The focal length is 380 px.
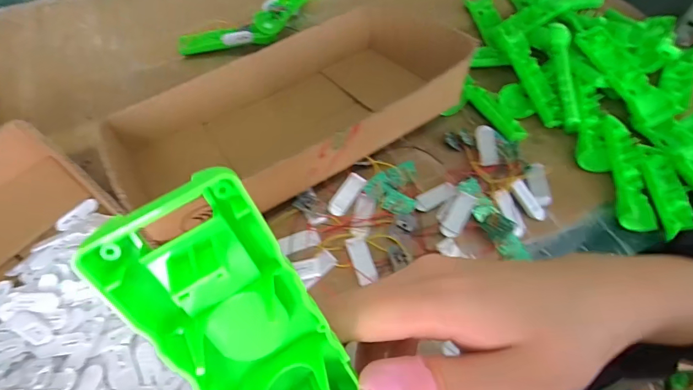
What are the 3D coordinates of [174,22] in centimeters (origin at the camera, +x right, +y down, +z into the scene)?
(-31.8, -32.1, 71.4)

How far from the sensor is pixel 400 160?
0.51 m

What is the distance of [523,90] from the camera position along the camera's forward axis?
0.56 metres

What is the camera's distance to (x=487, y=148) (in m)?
0.51

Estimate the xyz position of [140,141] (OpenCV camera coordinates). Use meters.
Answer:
(-0.277, -0.072, 0.518)

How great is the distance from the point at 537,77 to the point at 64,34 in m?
0.80

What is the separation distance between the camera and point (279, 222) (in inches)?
17.91

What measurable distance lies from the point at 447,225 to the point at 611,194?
23.5 centimetres

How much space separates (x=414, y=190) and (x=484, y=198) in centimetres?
8.3

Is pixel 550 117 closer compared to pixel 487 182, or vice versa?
pixel 487 182

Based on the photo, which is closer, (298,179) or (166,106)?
(298,179)

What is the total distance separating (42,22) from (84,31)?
0.10 metres

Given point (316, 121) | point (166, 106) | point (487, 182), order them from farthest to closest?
1. point (316, 121)
2. point (166, 106)
3. point (487, 182)

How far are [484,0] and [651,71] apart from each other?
0.30 meters

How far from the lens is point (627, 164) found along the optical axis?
0.50 meters

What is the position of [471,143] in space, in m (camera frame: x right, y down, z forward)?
(0.174, -0.071, 0.533)

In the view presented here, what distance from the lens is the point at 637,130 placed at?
0.54 metres

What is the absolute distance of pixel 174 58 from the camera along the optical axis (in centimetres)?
67.0

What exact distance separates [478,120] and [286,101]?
0.935 feet

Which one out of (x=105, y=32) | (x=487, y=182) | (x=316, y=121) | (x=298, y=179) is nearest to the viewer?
(x=298, y=179)

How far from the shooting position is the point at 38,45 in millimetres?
672

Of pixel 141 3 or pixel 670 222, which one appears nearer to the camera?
pixel 670 222

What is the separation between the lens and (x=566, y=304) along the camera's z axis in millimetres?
145
